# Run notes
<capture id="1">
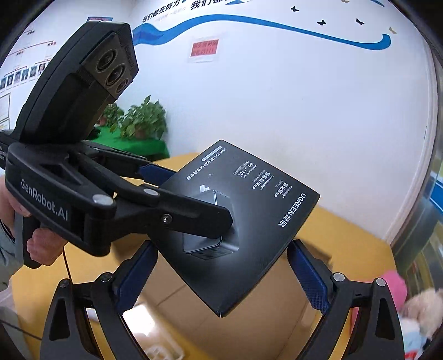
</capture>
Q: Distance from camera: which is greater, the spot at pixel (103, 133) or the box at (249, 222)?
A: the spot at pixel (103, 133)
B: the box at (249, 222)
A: A
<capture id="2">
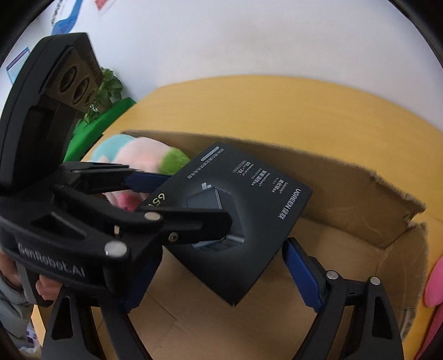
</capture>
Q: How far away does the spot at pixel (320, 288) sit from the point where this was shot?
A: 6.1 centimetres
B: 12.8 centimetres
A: A
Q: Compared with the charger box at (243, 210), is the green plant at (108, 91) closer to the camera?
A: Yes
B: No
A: B
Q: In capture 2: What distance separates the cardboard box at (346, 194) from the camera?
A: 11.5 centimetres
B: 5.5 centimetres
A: A
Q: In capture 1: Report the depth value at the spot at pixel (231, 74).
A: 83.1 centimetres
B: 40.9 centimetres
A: A
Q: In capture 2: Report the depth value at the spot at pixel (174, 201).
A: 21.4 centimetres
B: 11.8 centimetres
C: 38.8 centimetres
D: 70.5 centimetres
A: B
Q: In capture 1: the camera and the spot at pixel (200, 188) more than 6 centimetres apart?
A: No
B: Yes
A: B
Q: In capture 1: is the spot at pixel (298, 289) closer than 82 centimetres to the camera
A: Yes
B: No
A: A
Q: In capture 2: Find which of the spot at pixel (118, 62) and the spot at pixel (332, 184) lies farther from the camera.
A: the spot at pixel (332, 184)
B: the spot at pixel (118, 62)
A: B
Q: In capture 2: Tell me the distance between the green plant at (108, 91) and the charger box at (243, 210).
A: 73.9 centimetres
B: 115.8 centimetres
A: B
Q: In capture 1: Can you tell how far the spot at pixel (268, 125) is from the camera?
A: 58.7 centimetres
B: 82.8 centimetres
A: B
